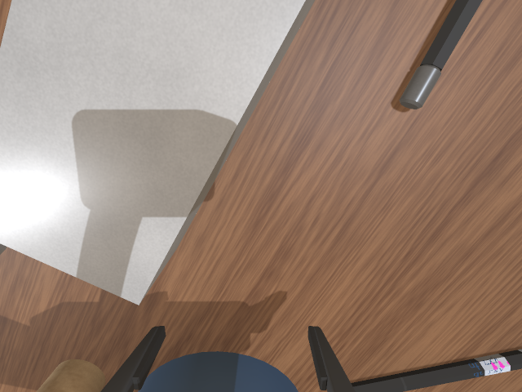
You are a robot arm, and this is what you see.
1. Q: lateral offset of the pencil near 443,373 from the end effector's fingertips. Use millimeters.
About 117 mm right, I think.
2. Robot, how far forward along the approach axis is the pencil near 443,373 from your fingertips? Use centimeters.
Around 2.5 cm to go.
